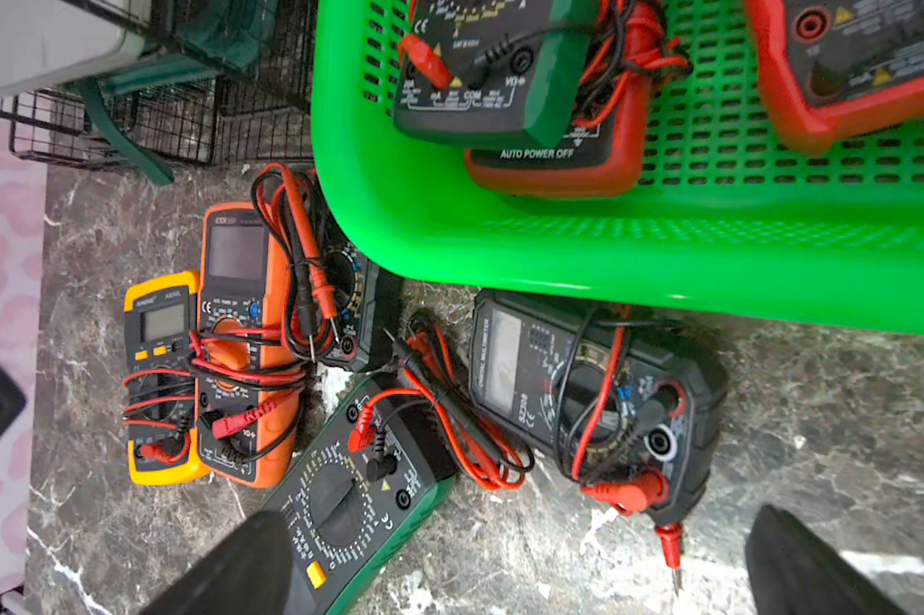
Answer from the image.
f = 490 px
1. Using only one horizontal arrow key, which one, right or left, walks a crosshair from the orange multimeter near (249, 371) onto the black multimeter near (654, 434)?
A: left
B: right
B
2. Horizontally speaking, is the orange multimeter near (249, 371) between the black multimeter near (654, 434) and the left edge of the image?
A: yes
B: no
A
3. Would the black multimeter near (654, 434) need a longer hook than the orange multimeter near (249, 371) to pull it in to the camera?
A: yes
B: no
B
